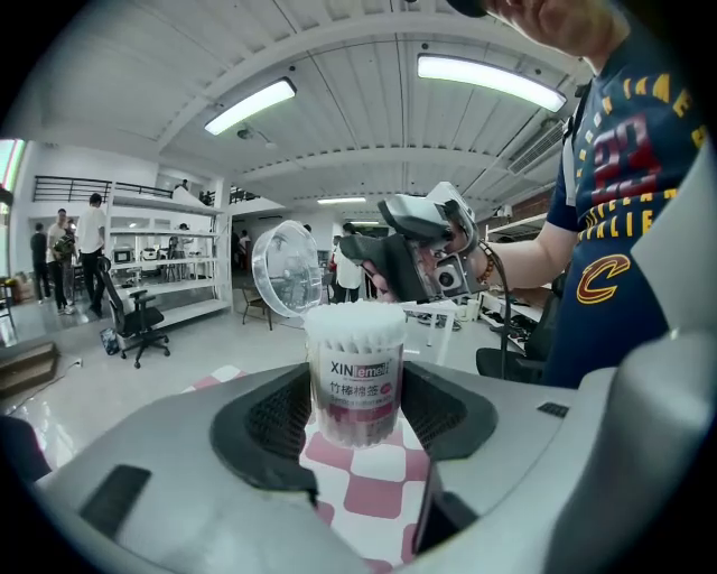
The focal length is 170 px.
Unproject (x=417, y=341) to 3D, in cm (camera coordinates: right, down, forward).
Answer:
(88.6, 83.8, 230.8)

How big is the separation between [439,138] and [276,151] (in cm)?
267.4

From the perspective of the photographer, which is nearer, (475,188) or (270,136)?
(270,136)

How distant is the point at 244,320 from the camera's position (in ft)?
8.268

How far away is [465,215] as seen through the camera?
16.6 cm

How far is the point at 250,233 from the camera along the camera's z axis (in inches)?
221.62

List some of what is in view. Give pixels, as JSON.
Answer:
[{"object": "clear lid", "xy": [282, 268]}]

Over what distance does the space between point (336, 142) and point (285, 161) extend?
120.6cm

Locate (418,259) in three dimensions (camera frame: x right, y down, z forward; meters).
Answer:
(0.076, -0.030, 0.199)

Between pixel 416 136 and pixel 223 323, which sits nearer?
pixel 416 136

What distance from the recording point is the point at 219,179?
2529 millimetres

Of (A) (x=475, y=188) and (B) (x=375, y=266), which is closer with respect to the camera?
(B) (x=375, y=266)

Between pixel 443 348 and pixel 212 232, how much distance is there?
387.3 centimetres

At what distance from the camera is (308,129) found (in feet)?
6.094

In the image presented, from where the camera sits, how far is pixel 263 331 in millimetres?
2268

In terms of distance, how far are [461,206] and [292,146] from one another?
3258 millimetres

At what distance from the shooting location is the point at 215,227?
265.6cm

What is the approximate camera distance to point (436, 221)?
0.136 m
